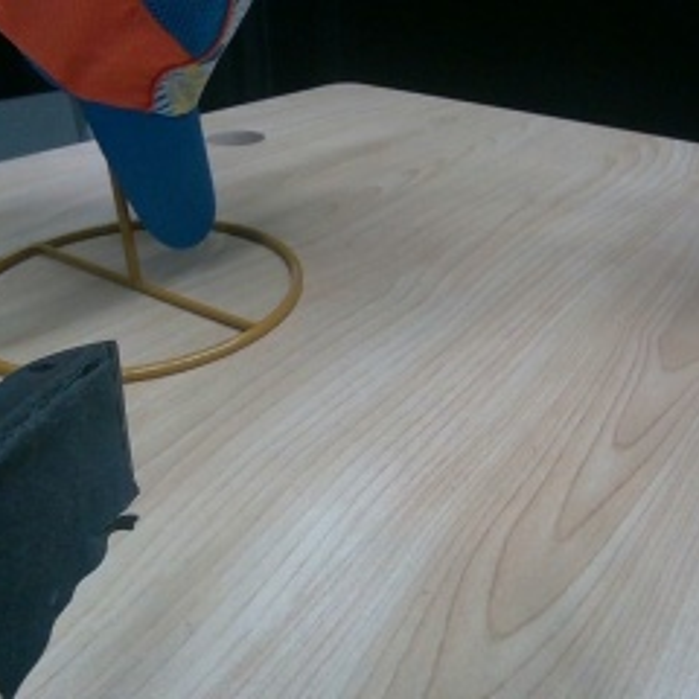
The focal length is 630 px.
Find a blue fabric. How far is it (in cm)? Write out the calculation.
Position in the image: (155, 152)
Edges: (139, 111), (203, 238)
Span in pixels = sqrt((203 - 139)^2 + (238 - 111)^2) = 142 px
Physical span: about 6.7 cm
Depth = focal length * physical span / span in pixels = 630 * 6.7 / 142 = 29.7 cm
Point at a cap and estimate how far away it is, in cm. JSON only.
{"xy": [129, 50], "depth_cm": 23.6}
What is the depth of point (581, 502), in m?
0.196
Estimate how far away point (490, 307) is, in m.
0.298
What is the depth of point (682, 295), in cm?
31.0
